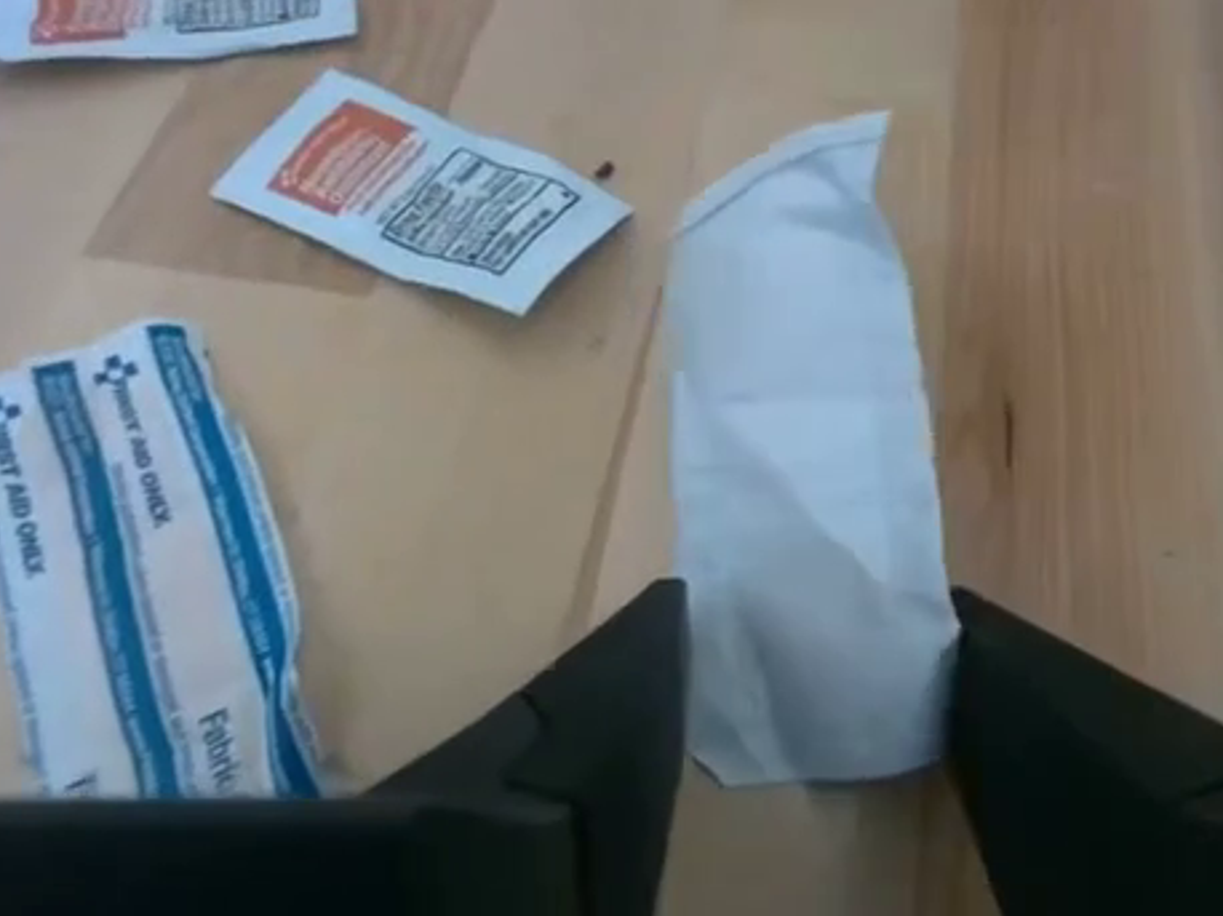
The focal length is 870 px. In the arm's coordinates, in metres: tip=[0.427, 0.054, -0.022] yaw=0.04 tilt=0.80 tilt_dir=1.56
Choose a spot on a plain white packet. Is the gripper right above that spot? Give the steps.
Plain white packet: at (794, 441)
Where the gripper would land: (813, 620)
Offset right in the image: about -0.003 m
Offset up in the image: about 0.021 m
Image right, in the arm's axes = (cos(yaw), sin(yaw)) = (cos(0.04), sin(0.04)) = (0.999, 0.040)
Image up, in the arm's axes = (-sin(yaw), cos(yaw)) = (-0.040, 0.999)
Move = offset right * image right + offset up * image up = -0.003 * (0.999, 0.040) + 0.021 * (-0.040, 0.999) = (-0.004, 0.021) m
New position = tip + move = (0.427, 0.054) + (-0.004, 0.021) = (0.423, 0.075) m
Distance to move = sqrt((-0.004)^2 + 0.021^2) = 0.021 m
Lined up (within 0.02 m)? 0.021 >= 0.02, so no
